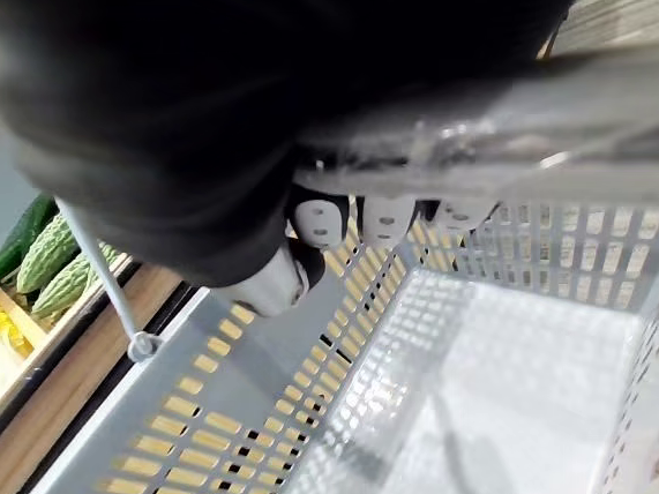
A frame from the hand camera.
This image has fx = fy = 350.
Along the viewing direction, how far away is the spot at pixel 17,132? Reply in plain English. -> The camera is separated from the spot at pixel 17,132 by 5 cm.
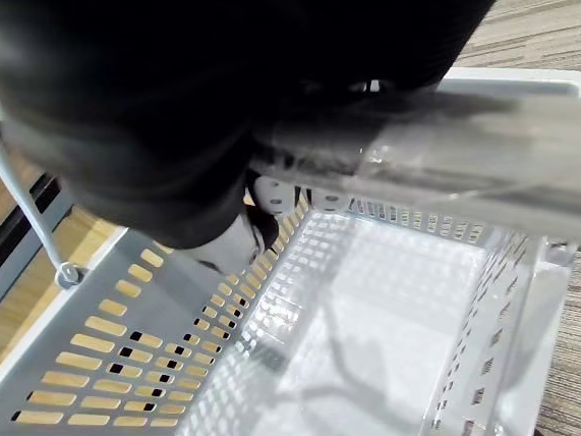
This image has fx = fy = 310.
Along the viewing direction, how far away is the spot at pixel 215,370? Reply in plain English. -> The camera is separated from the spot at pixel 215,370 by 33 cm.
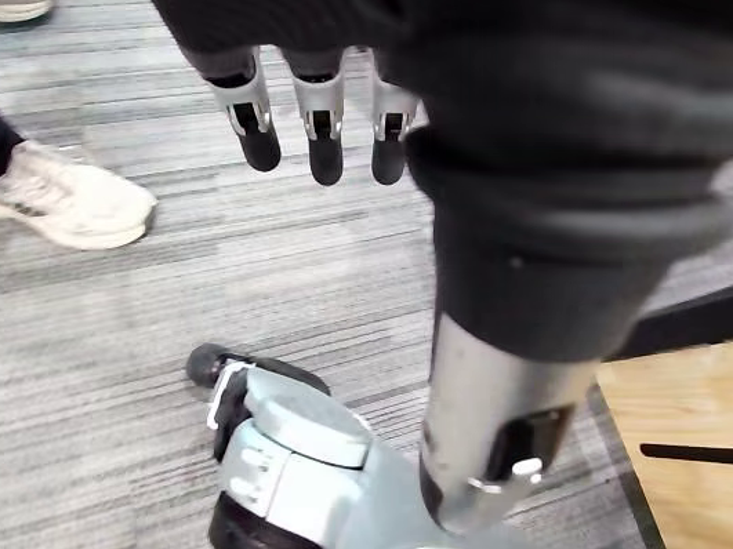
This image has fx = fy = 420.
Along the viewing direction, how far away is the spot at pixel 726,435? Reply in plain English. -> The camera is separated from the spot at pixel 726,435 by 46 cm.
